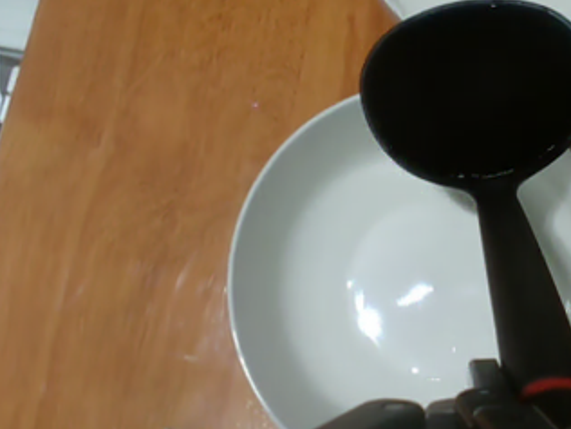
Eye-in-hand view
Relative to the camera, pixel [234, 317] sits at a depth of 375 millimetres.
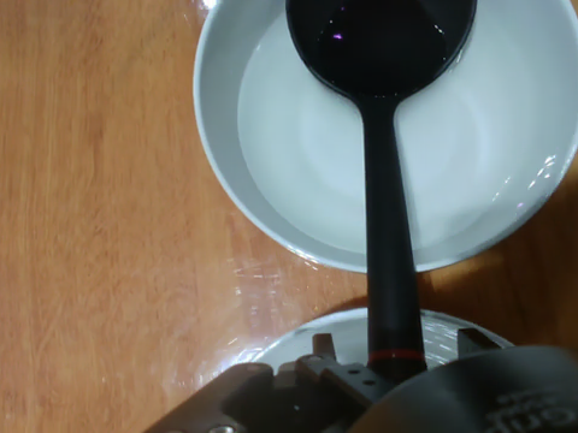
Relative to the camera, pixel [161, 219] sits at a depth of 334 millimetres.
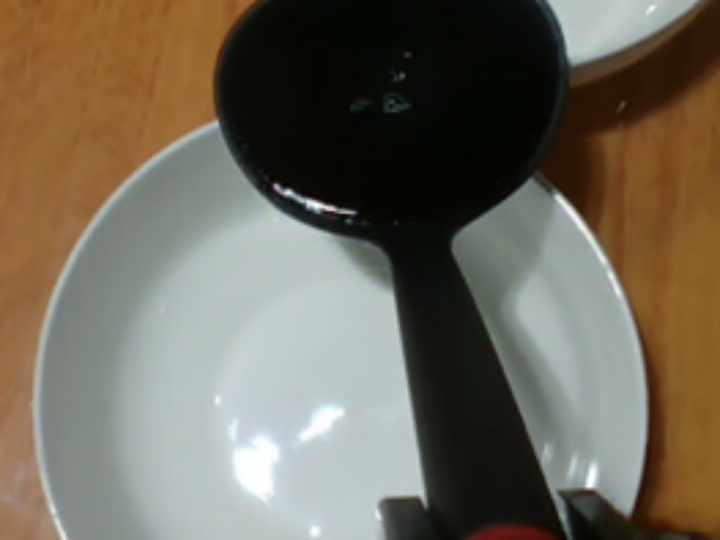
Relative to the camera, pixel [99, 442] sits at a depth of 398 millimetres.
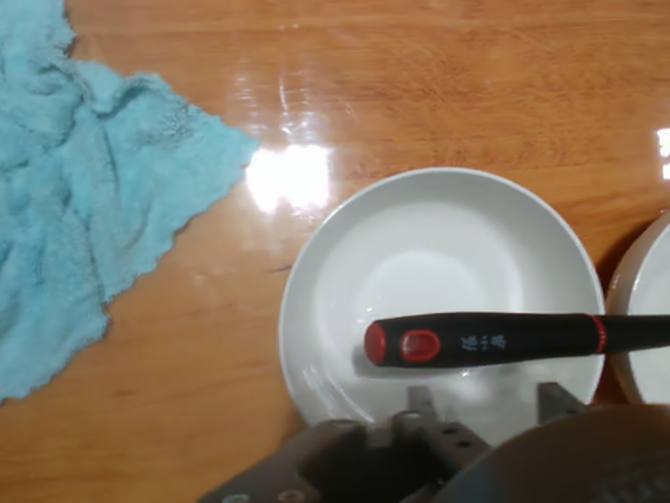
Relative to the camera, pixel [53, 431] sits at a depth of 415 millimetres.
